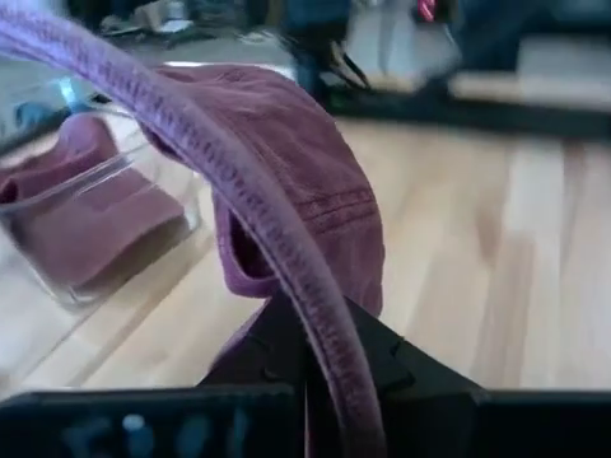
Q1. Measure the spot at pixel column 32, row 232 to the spot at pixel column 577, row 238, straight line. Answer in centimeters.
A1. approx. 44.0 cm

Q2. Measure the spot at pixel column 597, row 188 to the spot at pixel column 600, row 97, straight line. Answer in centimeters.
A2. approx. 18.5 cm

Q3. Measure the spot at pixel column 35, row 303 to the spot at pixel column 107, row 163, straight line. Answer in centimeters.
A3. approx. 13.7 cm

Q4. Range to the spot at pixel column 600, row 97? Answer in centimeters.
A4. approx. 50.3 cm

Q5. Where along the depth axis is the spot at pixel column 493, row 220, counting from the camera? Answer in centimeters.
A5. approx. 36.5 cm

Q6. Depth of the spot at pixel column 35, row 303 from the viewer? Answer in centimeters.
A6. approx. 32.6 cm

